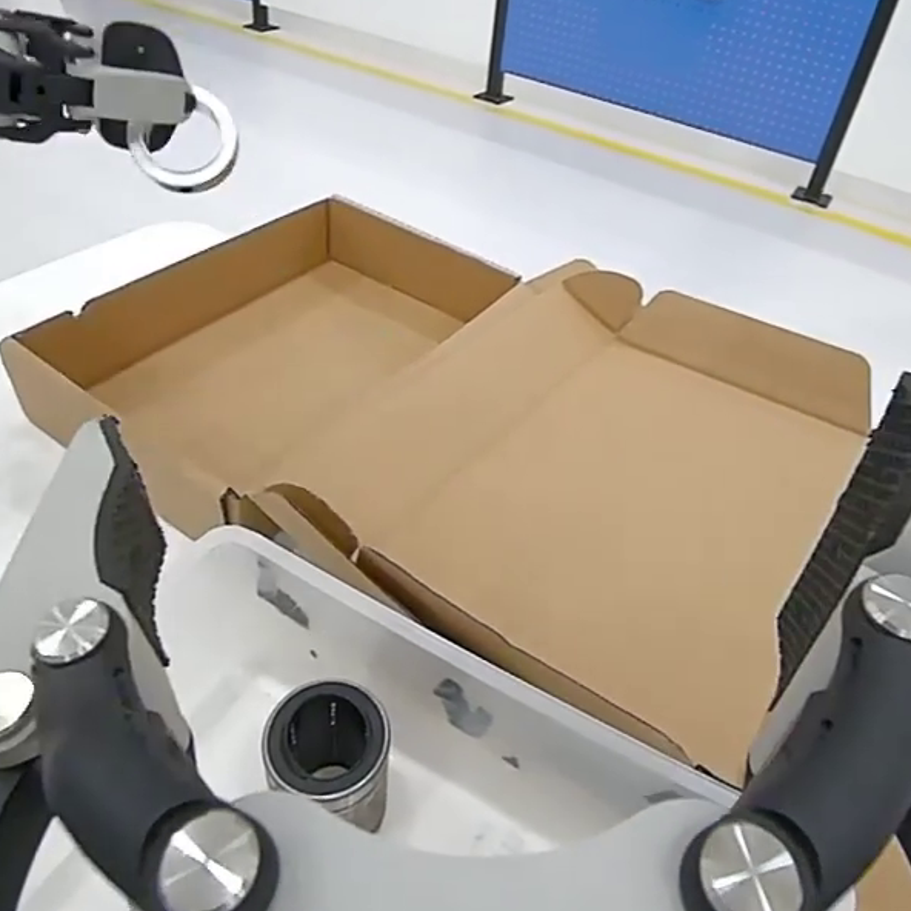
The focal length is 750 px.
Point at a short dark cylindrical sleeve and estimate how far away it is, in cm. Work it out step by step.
Pixel: (322, 757)
Opposite edges: (271, 715), (387, 770)
Apparent size = √((387 - 271)² + (770 - 715)²) = 128 px
Actual size ≈ 5.4 cm
Distance = focal length × actual size / apparent size = 750 × 5.4 / 128 = 31.6 cm
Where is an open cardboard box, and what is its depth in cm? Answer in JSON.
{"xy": [520, 488], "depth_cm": 45.8}
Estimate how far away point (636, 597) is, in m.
0.398
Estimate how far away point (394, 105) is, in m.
3.017
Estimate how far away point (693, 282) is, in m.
2.187
